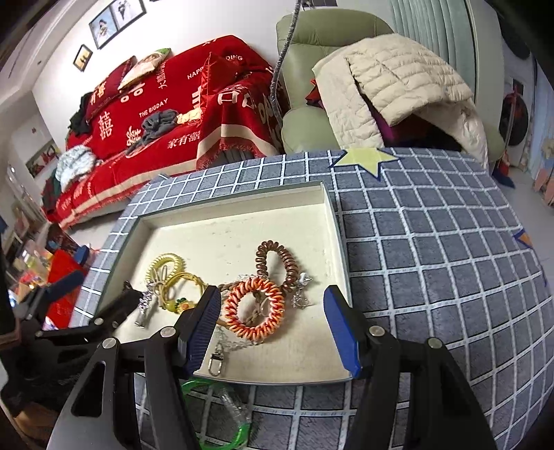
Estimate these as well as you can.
Need to know the nearer one: point (160, 285) or point (439, 138). Answer: point (160, 285)
Please give distance of point (276, 225) from point (374, 206). (Unit: cm) Digits only. Answer: 12.7
Find the depth of point (397, 261). (Unit: cm) Digits only. Answer: 19.0
Which is closer: point (197, 362), point (449, 233)? Answer: point (197, 362)
